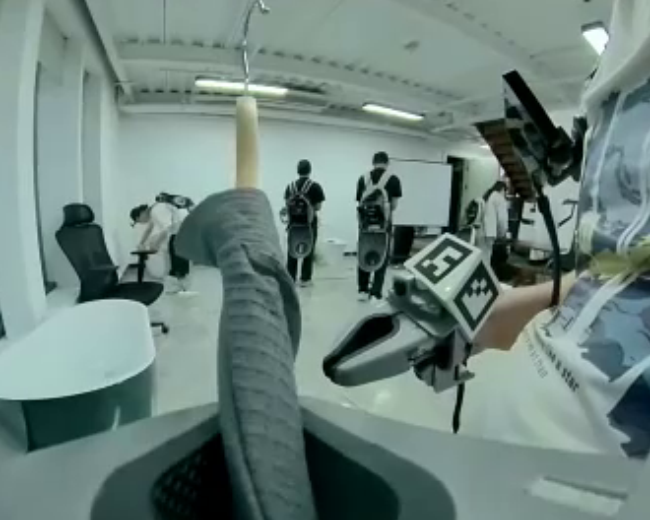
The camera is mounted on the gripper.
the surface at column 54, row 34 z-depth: 4.3ft
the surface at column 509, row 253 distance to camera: 14.8ft
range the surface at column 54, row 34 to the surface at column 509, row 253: 19.8ft
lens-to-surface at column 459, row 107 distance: 15.1ft
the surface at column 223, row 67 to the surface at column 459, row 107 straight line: 12.5ft
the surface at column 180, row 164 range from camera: 12.9ft
